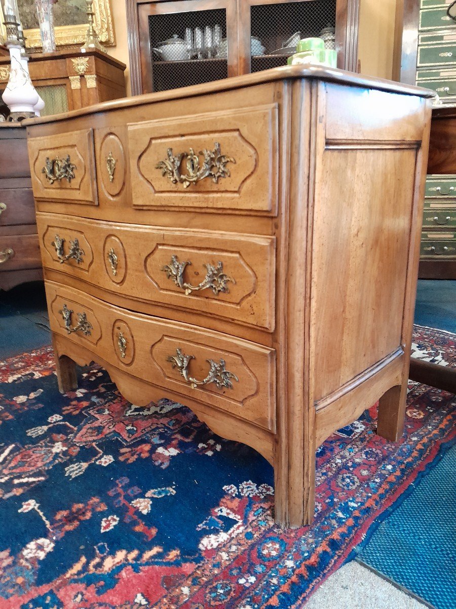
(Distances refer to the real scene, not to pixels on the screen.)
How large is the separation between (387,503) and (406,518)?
0.06m

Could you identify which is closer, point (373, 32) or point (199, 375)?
point (199, 375)

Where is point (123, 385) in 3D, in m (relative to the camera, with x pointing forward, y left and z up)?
(1.41, 0.31, -0.24)

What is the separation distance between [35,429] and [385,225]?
1260mm

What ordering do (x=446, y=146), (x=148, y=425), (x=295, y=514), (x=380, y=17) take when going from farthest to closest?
(x=380, y=17) > (x=148, y=425) > (x=446, y=146) > (x=295, y=514)

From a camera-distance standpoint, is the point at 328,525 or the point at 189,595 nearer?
the point at 189,595

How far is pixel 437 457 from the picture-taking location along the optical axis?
4.35 feet

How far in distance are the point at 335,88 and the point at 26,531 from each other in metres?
1.18

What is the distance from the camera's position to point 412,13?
289cm

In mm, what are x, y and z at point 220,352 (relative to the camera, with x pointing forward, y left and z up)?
(1075, 18, -110)

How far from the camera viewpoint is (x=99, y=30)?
3.68 metres

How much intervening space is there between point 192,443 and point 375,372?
0.59 m

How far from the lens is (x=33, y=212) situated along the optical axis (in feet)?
8.39

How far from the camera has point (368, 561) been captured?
0.98 meters

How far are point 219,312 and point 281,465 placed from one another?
1.20 ft

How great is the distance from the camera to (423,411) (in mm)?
1577

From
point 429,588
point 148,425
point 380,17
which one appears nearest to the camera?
point 429,588

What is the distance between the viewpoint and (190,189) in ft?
3.35

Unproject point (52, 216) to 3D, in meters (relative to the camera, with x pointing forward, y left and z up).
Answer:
(1.56, 0.59, 0.29)

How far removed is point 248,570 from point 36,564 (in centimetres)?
45

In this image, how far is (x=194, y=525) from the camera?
3.60 ft

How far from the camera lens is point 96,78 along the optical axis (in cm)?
327
